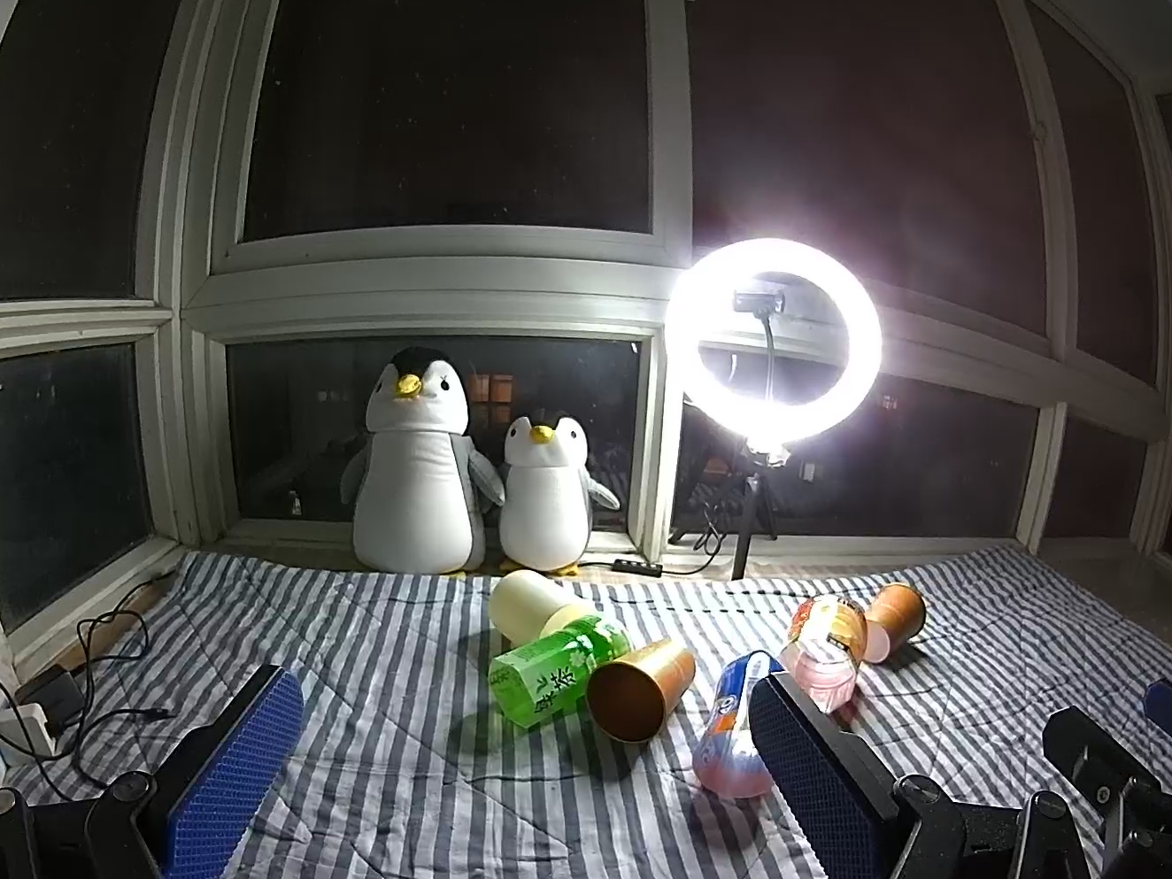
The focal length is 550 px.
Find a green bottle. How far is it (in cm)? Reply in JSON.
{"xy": [535, 679], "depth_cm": 42.0}
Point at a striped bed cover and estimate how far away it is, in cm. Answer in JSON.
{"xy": [437, 871], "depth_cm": 28.8}
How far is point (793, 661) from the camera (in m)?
0.430
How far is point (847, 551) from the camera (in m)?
0.823
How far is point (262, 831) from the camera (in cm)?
29.6
